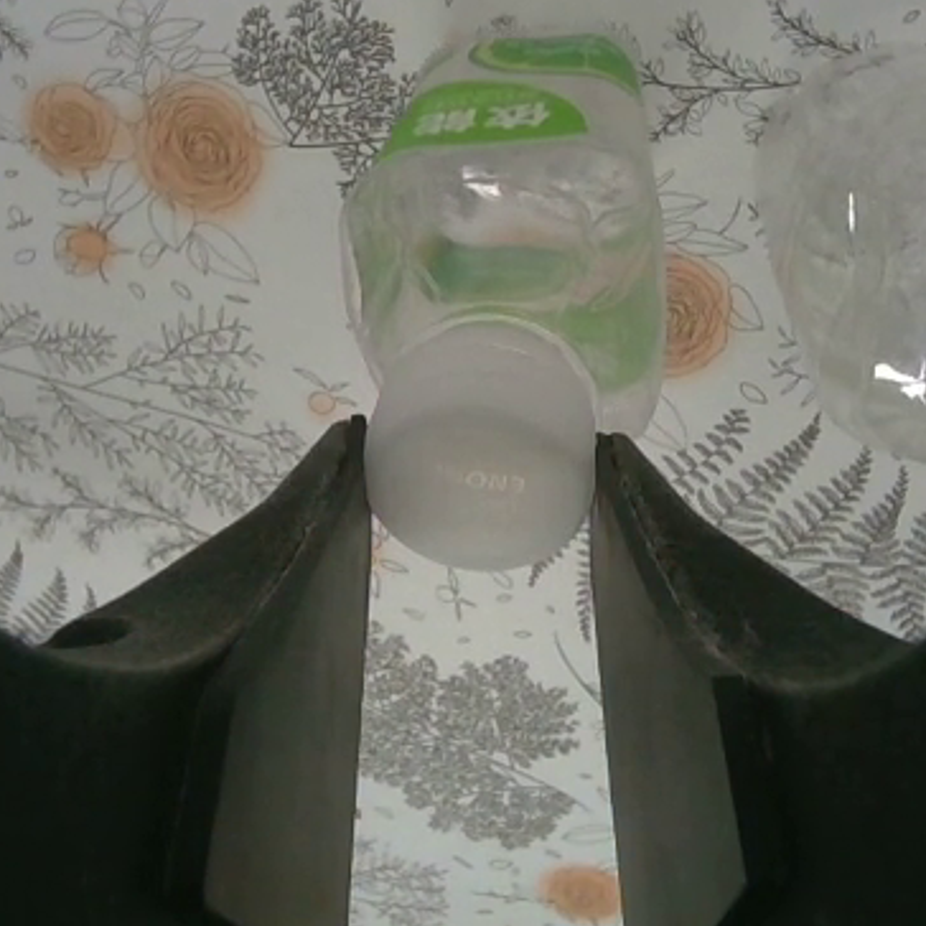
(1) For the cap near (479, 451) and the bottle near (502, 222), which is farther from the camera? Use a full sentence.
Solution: Of the cap near (479, 451) and the bottle near (502, 222), the more distant from the viewpoint is the bottle.
